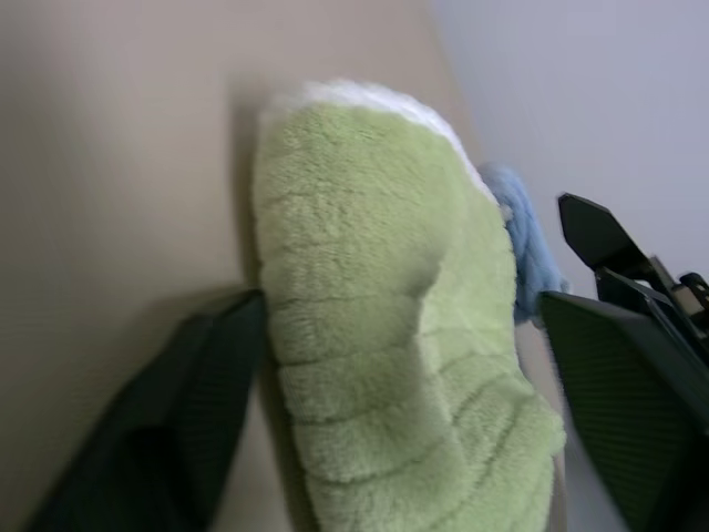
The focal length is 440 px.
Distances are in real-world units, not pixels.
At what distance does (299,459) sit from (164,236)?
0.183 ft

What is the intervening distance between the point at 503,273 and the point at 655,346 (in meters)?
0.124

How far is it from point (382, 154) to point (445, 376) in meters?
0.066

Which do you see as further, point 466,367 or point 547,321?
point 466,367

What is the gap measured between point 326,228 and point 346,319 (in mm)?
20

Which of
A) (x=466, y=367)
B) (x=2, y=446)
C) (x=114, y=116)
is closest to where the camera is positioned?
(x=2, y=446)

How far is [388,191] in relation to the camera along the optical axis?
0.103m

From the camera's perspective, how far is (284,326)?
0.096m

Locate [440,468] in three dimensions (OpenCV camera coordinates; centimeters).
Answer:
(1.8, 4.3, 9.3)

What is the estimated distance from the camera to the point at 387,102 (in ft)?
0.350

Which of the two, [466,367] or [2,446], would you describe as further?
[466,367]

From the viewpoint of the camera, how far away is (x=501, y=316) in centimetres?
18.2

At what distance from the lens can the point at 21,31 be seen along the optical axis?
7.8cm

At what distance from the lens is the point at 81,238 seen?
0.076 m

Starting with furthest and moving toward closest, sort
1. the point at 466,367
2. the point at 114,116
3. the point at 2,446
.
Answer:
the point at 466,367, the point at 114,116, the point at 2,446

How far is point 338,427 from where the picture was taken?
0.291 ft

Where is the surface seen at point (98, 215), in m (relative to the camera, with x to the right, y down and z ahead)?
(-0.048, -0.010, 0.080)

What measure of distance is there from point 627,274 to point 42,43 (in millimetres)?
243

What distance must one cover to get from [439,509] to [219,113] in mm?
110

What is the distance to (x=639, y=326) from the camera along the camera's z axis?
0.245 ft

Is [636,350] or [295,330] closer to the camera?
[636,350]

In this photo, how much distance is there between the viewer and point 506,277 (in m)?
0.193

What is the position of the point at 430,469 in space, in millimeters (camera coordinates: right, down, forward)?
(16, 43, 92)
